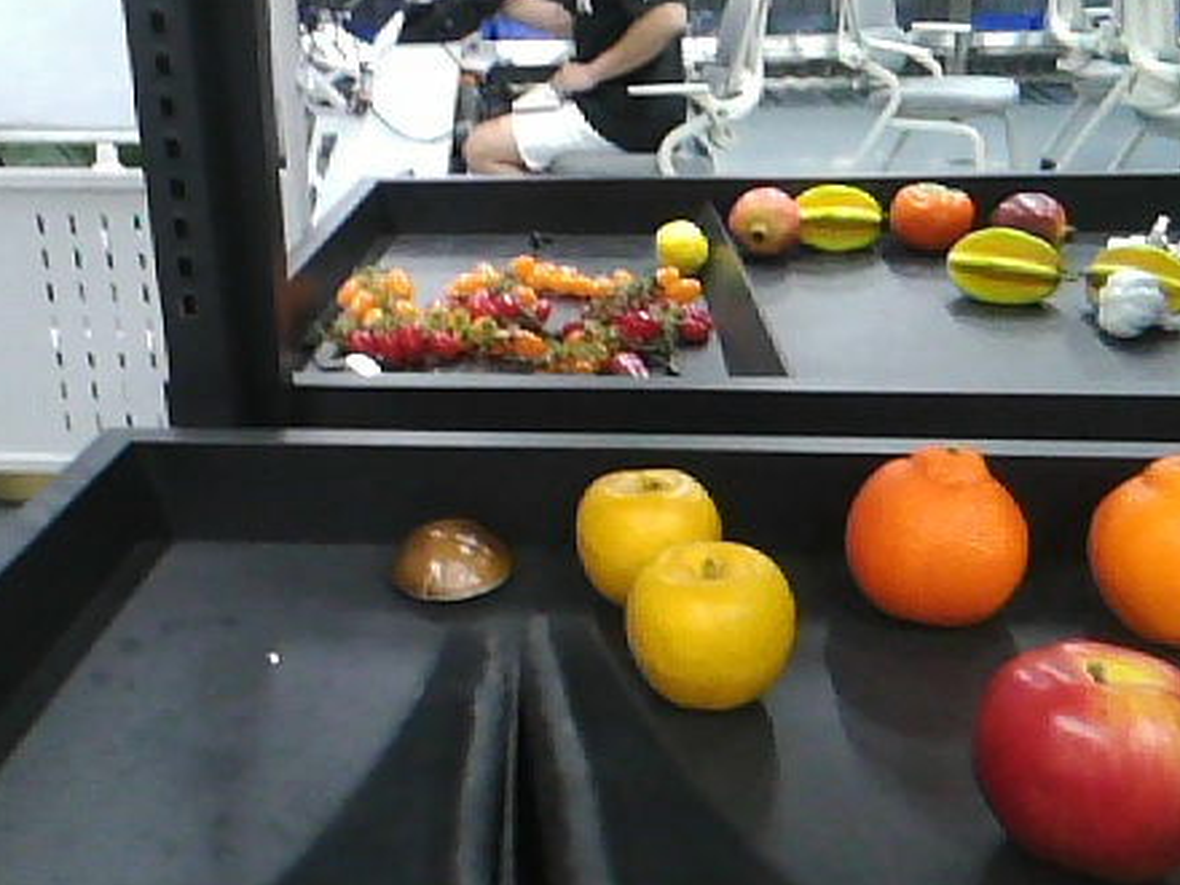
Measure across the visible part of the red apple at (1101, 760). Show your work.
Physical span ≈ 9.0 cm
Edge pixels: (1066, 867), (1138, 654)
Apparent span = sqrt((1138 - 1066)^2 + (867 - 654)^2) = 225 px
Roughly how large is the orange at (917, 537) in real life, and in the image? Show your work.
Physical span ≈ 9.5 cm
Edge pixels: (846, 537), (1028, 537)
Apparent span = 1028 - 846 = 182 px
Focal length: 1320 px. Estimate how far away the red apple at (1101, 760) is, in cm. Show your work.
Distance = focal length * physical span / apparent span = 1320 * 9.0 / 225 = 52.8 cm
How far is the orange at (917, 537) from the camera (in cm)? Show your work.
Distance = focal length * physical span / apparent span = 1320 * 9.5 / 182 = 68.9 cm
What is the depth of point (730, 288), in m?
1.33
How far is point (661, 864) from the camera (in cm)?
7.7
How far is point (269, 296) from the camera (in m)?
0.88
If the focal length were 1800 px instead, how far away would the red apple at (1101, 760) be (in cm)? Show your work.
Distance = focal length * physical span / apparent span = 1800 * 9.0 / 225 = 72.0 cm
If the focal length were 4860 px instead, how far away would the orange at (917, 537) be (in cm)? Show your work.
Distance = focal length * physical span / apparent span = 4860 * 9.5 / 182 = 253.7 cm
